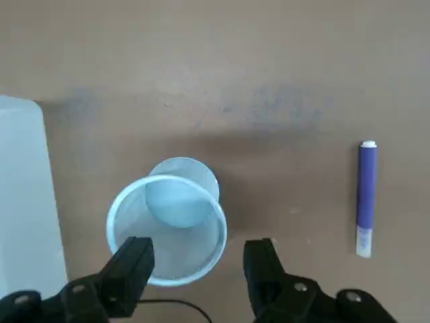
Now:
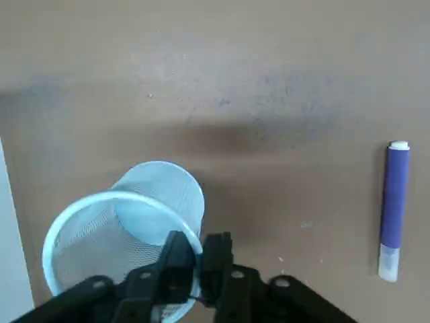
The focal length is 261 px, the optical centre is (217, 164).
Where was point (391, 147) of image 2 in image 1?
[362, 145]
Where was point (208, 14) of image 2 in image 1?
[214, 41]
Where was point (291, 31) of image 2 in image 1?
[279, 53]
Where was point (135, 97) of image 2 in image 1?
[155, 106]
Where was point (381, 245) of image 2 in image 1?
[358, 226]
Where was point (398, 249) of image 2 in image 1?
[370, 230]
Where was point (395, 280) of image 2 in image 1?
[369, 255]
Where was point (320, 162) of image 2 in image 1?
[305, 158]
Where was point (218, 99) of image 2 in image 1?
[222, 107]
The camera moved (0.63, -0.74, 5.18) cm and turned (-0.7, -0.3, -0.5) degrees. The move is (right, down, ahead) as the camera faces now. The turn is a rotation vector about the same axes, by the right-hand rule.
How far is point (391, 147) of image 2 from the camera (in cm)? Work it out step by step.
Match in image 1: (362, 145)
Lens distortion: small
With the camera's turn undone = (362, 145) rotated by (0.7, 0.3, 0.5) degrees = (364, 143)
Shift in x = 364 - 391 = -27 px
Pixels from centre = 364 - 217 = 147 px
Depth = (focal length × move right - pixels from centre × move ahead) / shift = (261 × 0.63 - 147 × 5.18) / (-27) = (164.43 - 761.46) / (-27) = -597.03 / (-27) = 22.1 cm
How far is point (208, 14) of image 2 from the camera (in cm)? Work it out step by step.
Match in image 1: (214, 41)
Lens distortion: small
With the camera's turn undone = (214, 41) rotated by (0.7, 0.3, 0.5) degrees = (216, 37)
Shift in y = 37 - 14 = 23 px
Pixels from centre = 37 - 164 = -127 px
Depth = (focal length × move down - pixels from centre × move ahead) / shift = (261 × (-0.74) - (-127) × 5.18) / 23 = (-193.14 - (-657.86)) / 23 = 464.72 / 23 = 20.2 cm
